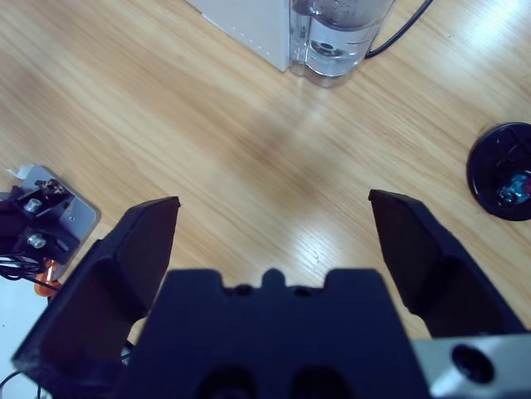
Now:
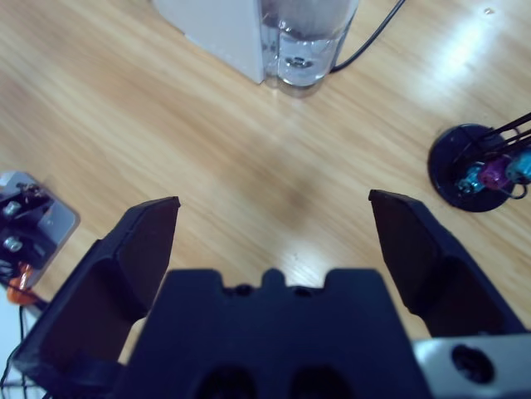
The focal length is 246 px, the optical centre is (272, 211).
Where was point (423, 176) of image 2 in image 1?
[461, 180]
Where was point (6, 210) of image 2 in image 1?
[27, 208]
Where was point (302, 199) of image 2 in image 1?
[326, 200]
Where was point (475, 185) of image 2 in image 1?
[519, 196]
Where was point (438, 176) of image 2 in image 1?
[477, 181]
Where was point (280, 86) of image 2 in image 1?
[307, 74]
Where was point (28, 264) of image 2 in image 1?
[52, 260]
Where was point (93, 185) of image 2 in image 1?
[111, 181]
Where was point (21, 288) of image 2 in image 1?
[47, 282]
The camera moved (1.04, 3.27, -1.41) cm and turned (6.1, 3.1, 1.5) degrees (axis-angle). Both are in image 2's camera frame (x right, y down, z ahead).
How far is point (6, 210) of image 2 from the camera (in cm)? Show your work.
Match in image 1: (27, 208)
Lens distortion: too large to triangulate
Depth ≈ 26.9 cm
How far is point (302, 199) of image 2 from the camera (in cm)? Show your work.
Match in image 1: (326, 200)
Lens distortion: small
Corrected for the turn = (326, 200) rotated by (-6.1, -3.1, -1.5) degrees = (312, 225)
Parallax in y = 225 - 199 = 26 px
Pixels from centre = 225 - 211 = 14 px
Depth = (focal length · move down - pixels from centre · move ahead) / parallax = (246 · 3.27 - 14 · (-1.41)) / 26 = (804.42 - (-19.74)) / 26 = 824.16 / 26 = 31.7 cm
